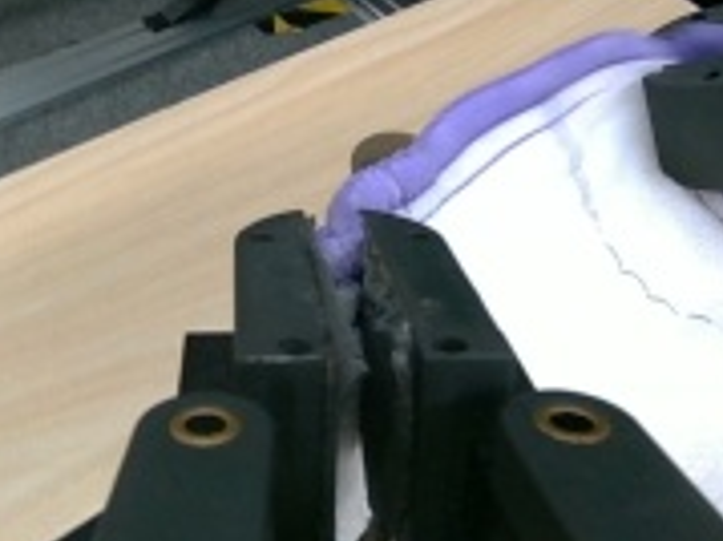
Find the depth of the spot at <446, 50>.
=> Roughly 44.9 cm
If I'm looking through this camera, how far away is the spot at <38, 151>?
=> Roughly 114.3 cm
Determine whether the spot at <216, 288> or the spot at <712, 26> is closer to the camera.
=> The spot at <712, 26>
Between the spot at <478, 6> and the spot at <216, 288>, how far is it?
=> Roughly 24.3 cm
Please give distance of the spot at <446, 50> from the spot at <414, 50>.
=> Roughly 1.8 cm
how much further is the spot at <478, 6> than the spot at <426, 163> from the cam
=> Roughly 35.3 cm
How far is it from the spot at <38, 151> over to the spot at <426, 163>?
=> Roughly 112.1 cm
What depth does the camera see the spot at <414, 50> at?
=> Roughly 44.4 cm
